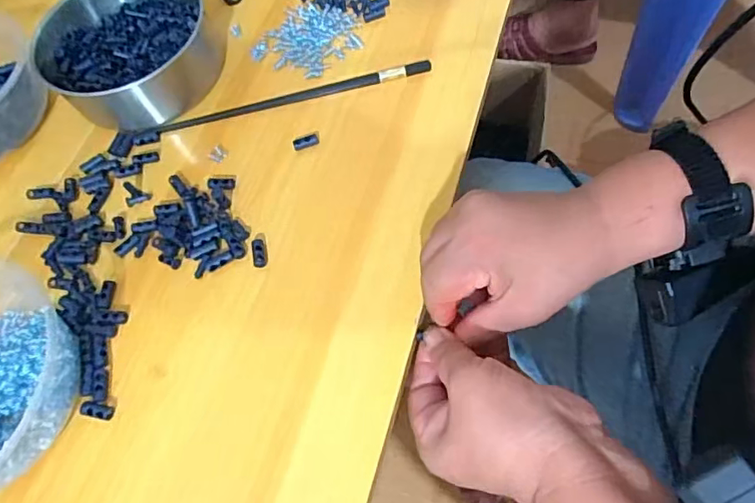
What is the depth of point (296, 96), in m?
0.407
